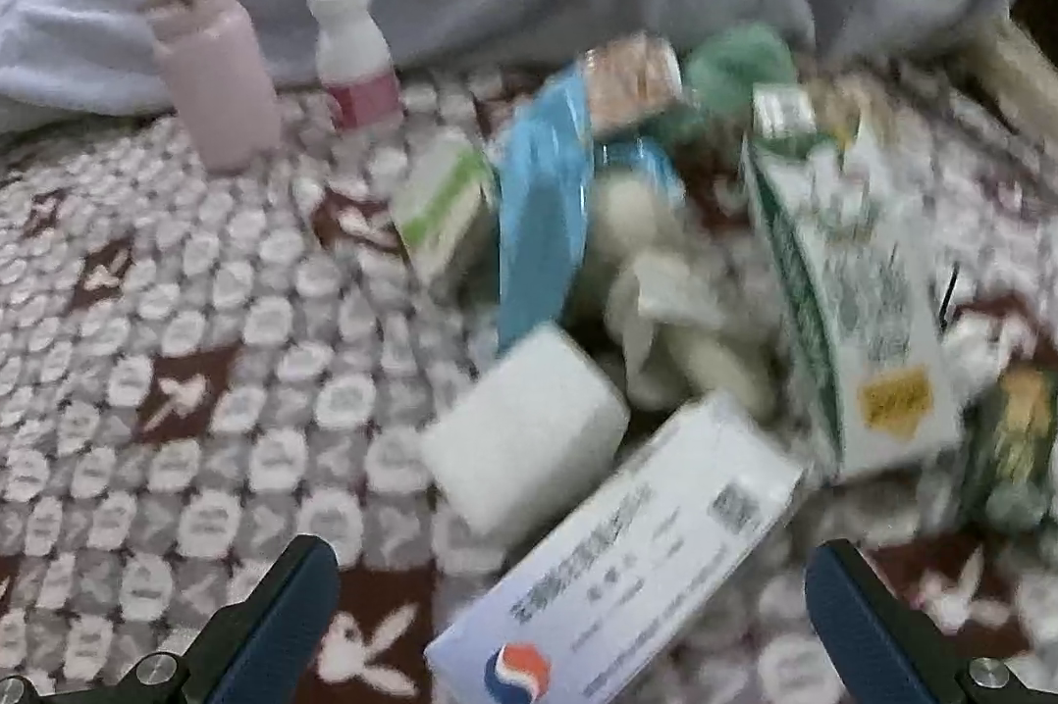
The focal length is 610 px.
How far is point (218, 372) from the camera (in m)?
0.238
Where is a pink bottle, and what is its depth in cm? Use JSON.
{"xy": [213, 61], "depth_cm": 28.2}
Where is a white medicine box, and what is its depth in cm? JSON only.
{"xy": [619, 581], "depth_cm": 16.0}
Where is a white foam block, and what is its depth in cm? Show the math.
Position in the image: (526, 423)
Opposite edges: (452, 507), (604, 373)
Size in pixels = sqrt((604 - 452)^2 + (507 - 373)^2) = 203 px
Actual size: about 5.9 cm
Depth = focal length * actual size / size in pixels = 610 * 5.9 / 203 = 17.7 cm
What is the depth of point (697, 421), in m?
0.186
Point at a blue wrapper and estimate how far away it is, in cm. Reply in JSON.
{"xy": [540, 218], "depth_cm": 16.9}
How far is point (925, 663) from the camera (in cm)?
7.0
